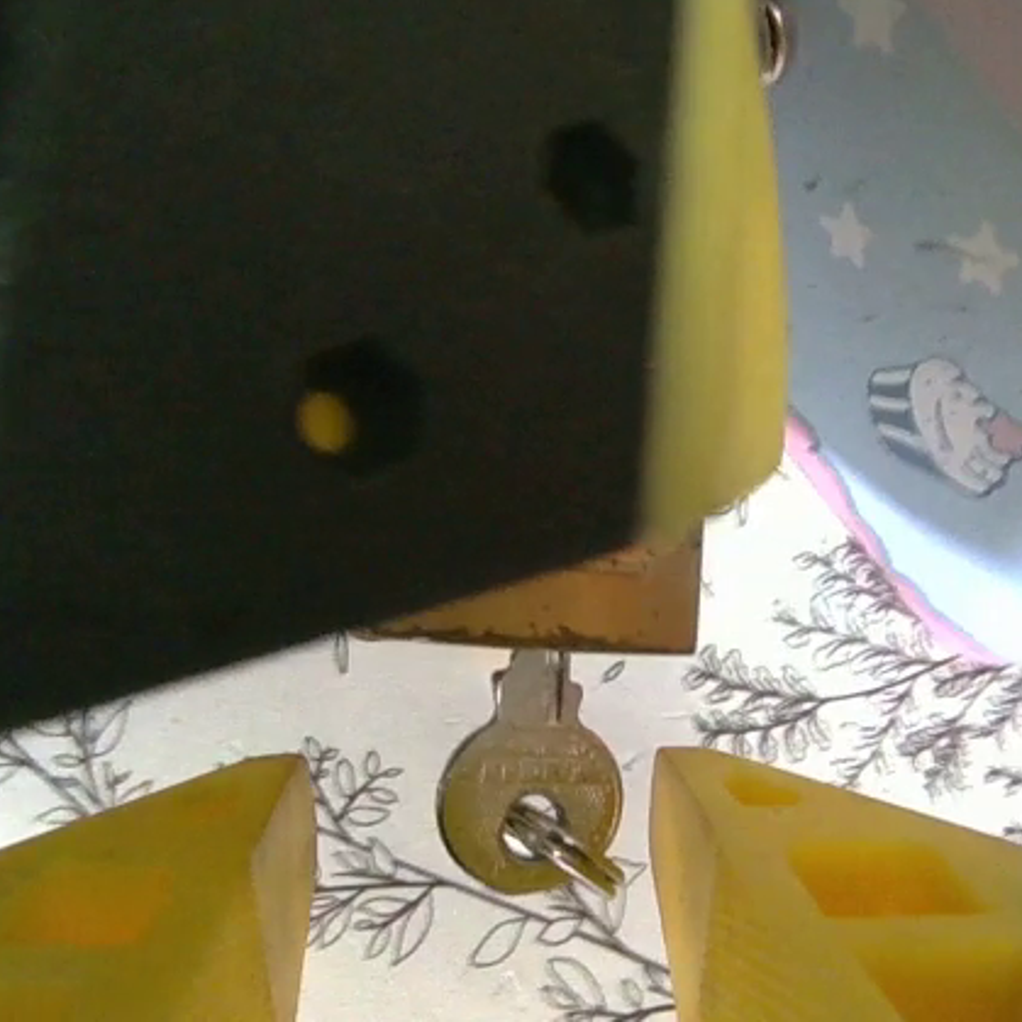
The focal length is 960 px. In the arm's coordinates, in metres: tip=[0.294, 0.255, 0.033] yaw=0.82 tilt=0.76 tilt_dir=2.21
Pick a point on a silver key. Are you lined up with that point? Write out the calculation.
Silver key: at (528, 808)
Spot straight below the gripper: (485, 798)
Error right in the picture ≈ 0.001 m
Error up in the picture ≈ -0.001 m
Picture right, in the arm's axes = (cos(yaw), sin(yaw)) = (cos(0.82), sin(0.82)) = (0.682, 0.731)
Picture up, in the arm's axes = (-sin(yaw), cos(yaw)) = (-0.731, 0.682)
Move = error right × picture right + error up × picture up = 0.001 × (0.682, 0.731) + (-0.001) × (-0.731, 0.682) = (0.001, 0.000) m
Goal = tip + move = (0.294, 0.255) + (0.001, 0.000) = (0.295, 0.255) m
Length of the move = √(0.001² + 0.000²) = 0.001 m
Lined up (within 0.02 m)? 0.001 < 0.02, so yes
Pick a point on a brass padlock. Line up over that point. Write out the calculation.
Brass padlock: at (593, 603)
Spot straight below the gripper: (485, 798)
Error right in the picture ≈ 0.004 m
Error up in the picture ≈ 0.015 m
Picture right, in the arm's axes = (cos(yaw), sin(yaw)) = (cos(0.82), sin(0.82)) = (0.682, 0.731)
Picture up, in the arm's axes = (-sin(yaw), cos(yaw)) = (-0.731, 0.682)
Move = error right × picture right + error up × picture up = 0.004 × (0.682, 0.731) + 0.015 × (-0.731, 0.682) = (-0.008, 0.013) m
Goal = tip + move = (0.294, 0.255) + (-0.008, 0.013) = (0.286, 0.268) m
Length of the move = √((-0.008)² + 0.013²) = 0.015 m
Lined up before moving (within 0.02 m)? 0.015 < 0.02, so yes
